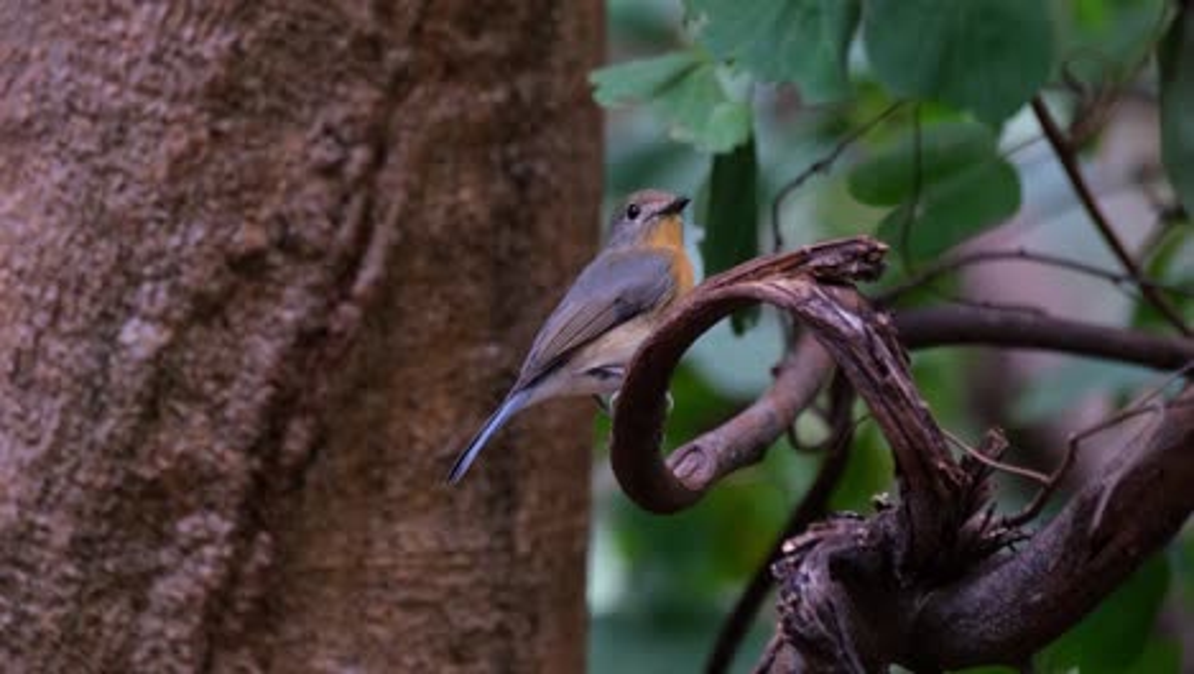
[INFO] the surface at column 922, row 167 z distance from camera: 4.2 ft
[INFO] depth at the surface at column 325, row 54: 3.9 ft
[INFO] the green leaf at pixel column 730, row 215 range from camera: 4.0 ft
[INFO] range the green leaf at pixel column 730, row 215 to the small bird at pixel column 600, row 312: 0.2 ft
[INFO] depth of the small bird at pixel column 600, row 312: 4.1 ft
